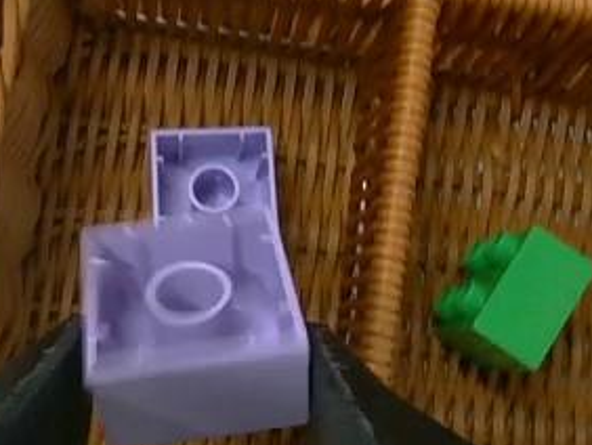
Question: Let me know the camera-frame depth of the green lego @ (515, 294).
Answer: Approximately 8.1 inches

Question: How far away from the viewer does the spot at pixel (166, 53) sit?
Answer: Approximately 9.4 inches

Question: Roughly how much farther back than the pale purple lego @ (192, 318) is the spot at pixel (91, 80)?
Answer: Approximately 3.9 inches

